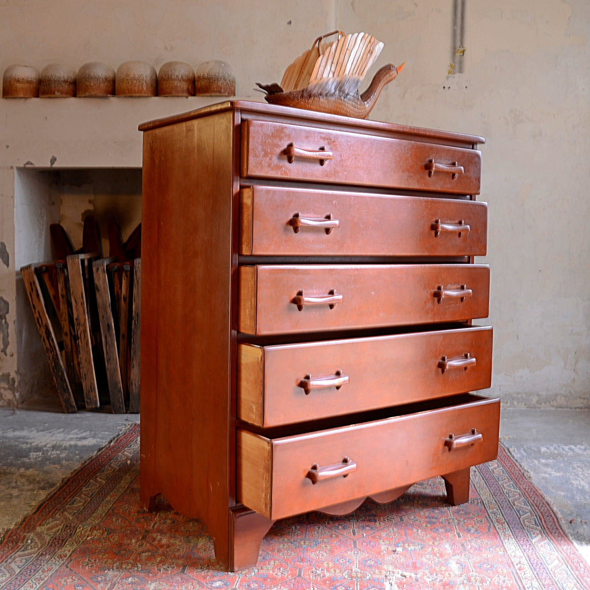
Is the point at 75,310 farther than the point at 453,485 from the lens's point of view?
Yes

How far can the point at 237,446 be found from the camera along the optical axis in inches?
59.7

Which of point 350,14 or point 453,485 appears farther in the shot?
point 350,14

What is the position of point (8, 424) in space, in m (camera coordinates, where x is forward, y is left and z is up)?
(2.71, 1.27, -0.58)

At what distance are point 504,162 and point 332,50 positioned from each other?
1.68m

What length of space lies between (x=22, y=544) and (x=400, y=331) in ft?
4.09

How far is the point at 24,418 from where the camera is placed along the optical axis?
111 inches

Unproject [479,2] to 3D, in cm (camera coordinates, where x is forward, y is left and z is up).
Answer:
(299, -91, 144)

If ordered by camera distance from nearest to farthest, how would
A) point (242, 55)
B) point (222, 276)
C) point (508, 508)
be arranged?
point (222, 276) < point (508, 508) < point (242, 55)

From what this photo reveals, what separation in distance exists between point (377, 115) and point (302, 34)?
0.52 m

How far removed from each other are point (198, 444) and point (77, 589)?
16.9 inches

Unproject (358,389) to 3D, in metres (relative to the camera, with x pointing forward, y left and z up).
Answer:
(1.61, -0.17, -0.25)

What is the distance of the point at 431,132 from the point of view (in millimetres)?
1765

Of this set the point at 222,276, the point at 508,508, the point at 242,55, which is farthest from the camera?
the point at 242,55

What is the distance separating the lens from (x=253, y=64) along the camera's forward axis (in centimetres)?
283

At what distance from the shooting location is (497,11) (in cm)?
299

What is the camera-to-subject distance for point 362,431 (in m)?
1.61

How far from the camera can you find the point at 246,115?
1449 millimetres

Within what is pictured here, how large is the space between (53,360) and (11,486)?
0.98 metres

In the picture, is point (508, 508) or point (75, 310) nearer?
point (508, 508)

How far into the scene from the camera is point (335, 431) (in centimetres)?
156

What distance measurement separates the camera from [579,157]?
9.98ft

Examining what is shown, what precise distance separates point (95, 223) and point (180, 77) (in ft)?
3.26
